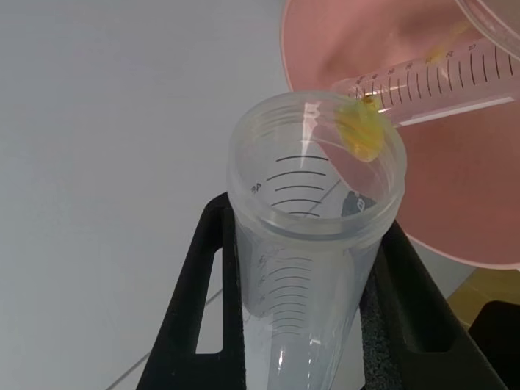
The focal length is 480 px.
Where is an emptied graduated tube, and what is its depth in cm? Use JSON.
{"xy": [468, 78], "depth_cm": 19.5}
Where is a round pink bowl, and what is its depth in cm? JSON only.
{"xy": [511, 161], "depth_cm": 23.2}
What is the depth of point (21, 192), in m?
0.26
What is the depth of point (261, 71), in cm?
31.6
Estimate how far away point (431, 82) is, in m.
0.20
